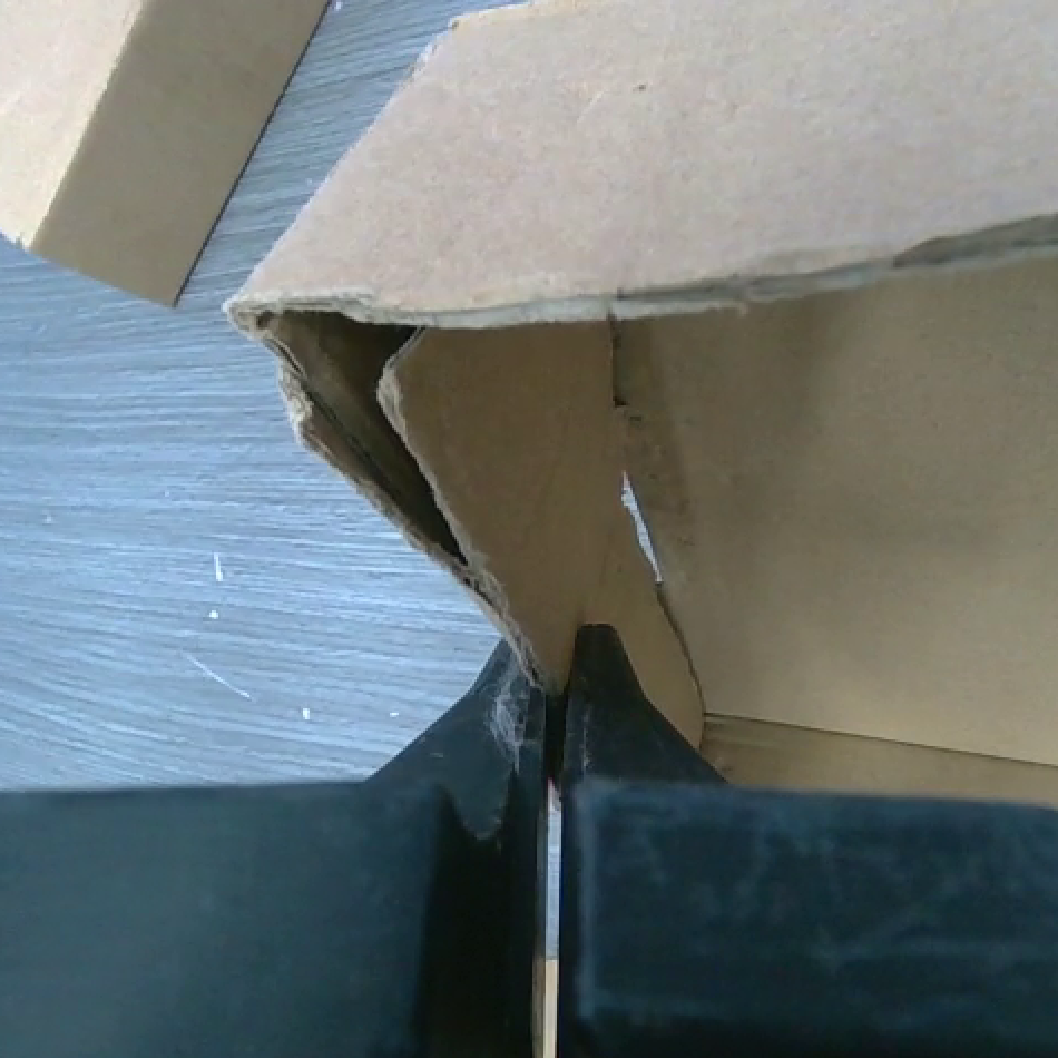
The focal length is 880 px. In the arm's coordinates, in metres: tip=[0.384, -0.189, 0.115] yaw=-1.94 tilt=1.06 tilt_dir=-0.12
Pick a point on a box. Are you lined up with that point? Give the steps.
Box: at (640, 201)
Where the gripper would land if it went straight down: (697, 644)
Offset right in the picture ~ 0.042 m (as if seen from straight overhead; perspective puts the point's pixel left of the landing spot)
Offset up in the picture ~ 0.032 m
Picture right, in the arm's axes = (cos(yaw), sin(yaw)) = (cos(-1.94), sin(-1.94)) = (-0.361, -0.933)
Picture up, in the arm's axes = (-sin(yaw), cos(yaw)) = (0.933, -0.361)
Move = offset right * picture right + offset up * picture up = 0.042 * (-0.361, -0.933) + 0.032 * (0.933, -0.361) = (0.015, -0.051) m
Target = tip + move = (0.384, -0.189) + (0.015, -0.051) = (0.399, -0.240) m
Length of the move = sqrt(0.015**2 + (-0.051)**2) = 0.053 m
Lined up (within 0.02 m)? 0.053 >= 0.02, so no
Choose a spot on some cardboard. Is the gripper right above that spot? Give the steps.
Cardboard: at (96, 128)
Where the gripper would land if it went straight down: (697, 644)
Offset right in the picture ~ -0.182 m
Offset up in the picture ~ 0.165 m
Picture right, in the arm's axes = (cos(yaw), sin(yaw)) = (cos(-1.94), sin(-1.94)) = (-0.361, -0.933)
Picture up, in the arm's axes = (-sin(yaw), cos(yaw)) = (0.933, -0.361)
Move = offset right * picture right + offset up * picture up = -0.182 * (-0.361, -0.933) + 0.165 * (0.933, -0.361) = (0.220, 0.110) m
Target = tip + move = (0.384, -0.189) + (0.220, 0.110) = (0.604, -0.079) m
Length of the move = sqrt(0.220**2 + 0.110**2) = 0.246 m
Lined up (within 0.02 m)? 0.246 >= 0.02, so no
